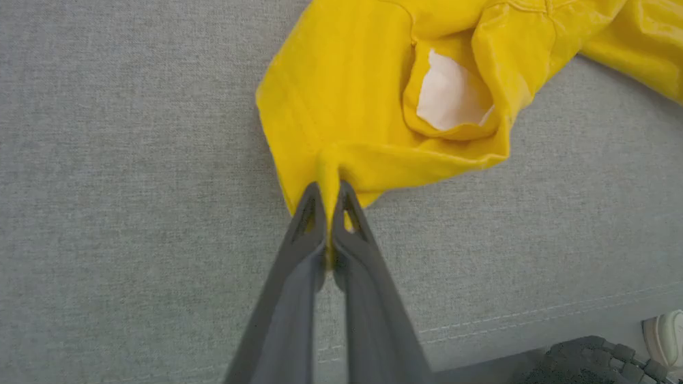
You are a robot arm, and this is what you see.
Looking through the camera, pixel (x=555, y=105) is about 8.4 in away.
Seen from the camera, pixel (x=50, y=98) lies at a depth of 5.3 in.
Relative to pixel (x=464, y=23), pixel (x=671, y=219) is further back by 1.8 in.
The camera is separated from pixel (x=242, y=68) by 6.4 in.
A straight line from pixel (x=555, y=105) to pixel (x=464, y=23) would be 3.2 in long.
